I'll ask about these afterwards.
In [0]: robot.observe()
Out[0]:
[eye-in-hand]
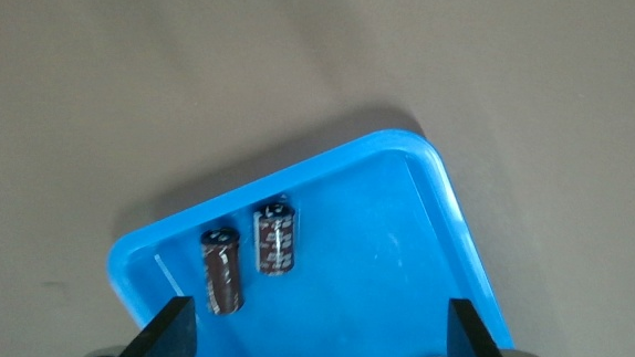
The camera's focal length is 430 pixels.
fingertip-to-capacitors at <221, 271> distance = 18 cm
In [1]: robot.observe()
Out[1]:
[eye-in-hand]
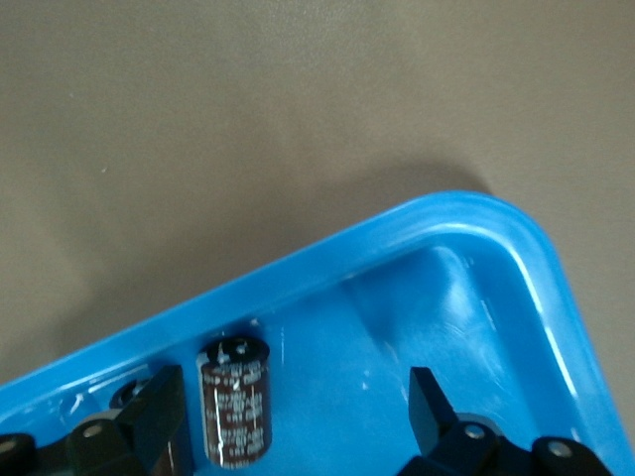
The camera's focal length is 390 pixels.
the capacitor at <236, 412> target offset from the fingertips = 2 cm to the left, 0 cm down, 1 cm back
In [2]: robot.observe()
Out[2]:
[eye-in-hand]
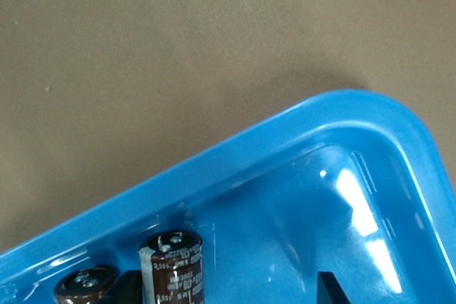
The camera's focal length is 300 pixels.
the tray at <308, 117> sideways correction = 3 cm to the right
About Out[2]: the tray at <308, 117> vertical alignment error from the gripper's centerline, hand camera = 9 cm up
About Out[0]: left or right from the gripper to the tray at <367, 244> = right
